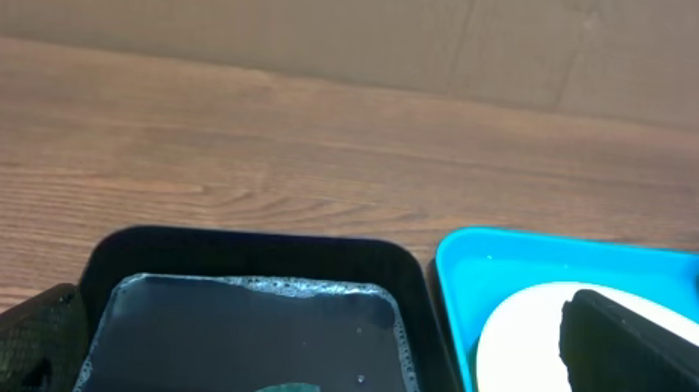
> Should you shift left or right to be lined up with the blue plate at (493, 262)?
Right.
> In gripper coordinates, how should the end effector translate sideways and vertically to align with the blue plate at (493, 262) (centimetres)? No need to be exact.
Right by 12cm; down by 17cm.
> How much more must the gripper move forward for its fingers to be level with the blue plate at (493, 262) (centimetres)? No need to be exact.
Approximately 21cm.
